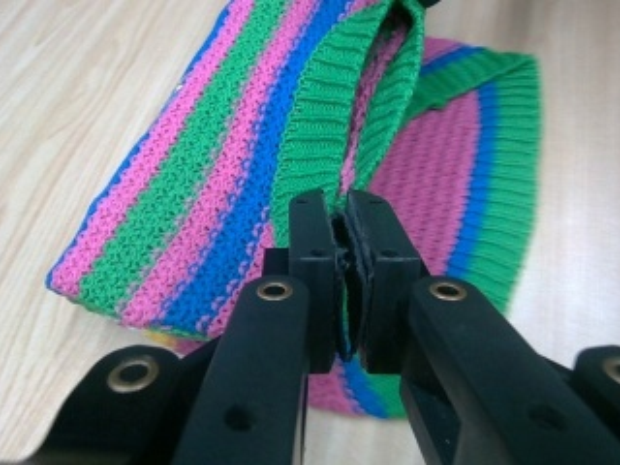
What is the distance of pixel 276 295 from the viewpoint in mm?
75

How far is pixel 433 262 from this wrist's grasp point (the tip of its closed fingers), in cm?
4.4

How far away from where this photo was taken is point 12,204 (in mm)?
205

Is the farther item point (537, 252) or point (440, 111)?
point (440, 111)

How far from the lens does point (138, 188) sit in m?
0.149

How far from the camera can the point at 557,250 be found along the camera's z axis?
144 mm

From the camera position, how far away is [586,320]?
5.19 inches

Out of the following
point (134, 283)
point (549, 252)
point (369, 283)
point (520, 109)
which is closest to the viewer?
point (369, 283)

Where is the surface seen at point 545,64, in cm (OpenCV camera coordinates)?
(10.3, -7.3, 18.4)

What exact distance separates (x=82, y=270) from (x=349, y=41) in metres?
0.114

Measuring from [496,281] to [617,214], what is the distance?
0.050 m

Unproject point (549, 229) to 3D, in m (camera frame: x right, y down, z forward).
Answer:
(0.084, -0.001, 0.148)

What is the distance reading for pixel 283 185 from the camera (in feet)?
0.453

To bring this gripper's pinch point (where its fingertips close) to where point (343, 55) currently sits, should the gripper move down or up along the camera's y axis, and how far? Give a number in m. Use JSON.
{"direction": "up", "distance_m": 0.062}

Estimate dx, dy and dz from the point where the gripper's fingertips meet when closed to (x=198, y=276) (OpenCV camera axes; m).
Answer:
(-0.041, 0.011, 0.013)

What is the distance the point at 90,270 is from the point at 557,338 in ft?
0.476

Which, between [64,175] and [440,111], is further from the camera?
[64,175]

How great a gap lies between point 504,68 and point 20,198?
9.27 inches

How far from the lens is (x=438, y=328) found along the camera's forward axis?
0.065 meters

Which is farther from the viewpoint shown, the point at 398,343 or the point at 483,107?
the point at 483,107

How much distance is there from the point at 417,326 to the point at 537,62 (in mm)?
165

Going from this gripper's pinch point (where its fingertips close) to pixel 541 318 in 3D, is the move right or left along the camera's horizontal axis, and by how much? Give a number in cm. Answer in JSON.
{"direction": "right", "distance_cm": 6.6}

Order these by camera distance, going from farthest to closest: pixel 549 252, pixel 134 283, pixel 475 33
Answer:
pixel 475 33 > pixel 549 252 > pixel 134 283

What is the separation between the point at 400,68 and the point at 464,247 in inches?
2.71

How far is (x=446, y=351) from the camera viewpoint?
6.2 cm

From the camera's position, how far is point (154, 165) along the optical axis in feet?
0.519

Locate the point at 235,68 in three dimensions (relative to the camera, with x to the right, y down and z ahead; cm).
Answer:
(-3.2, -7.1, 18.1)
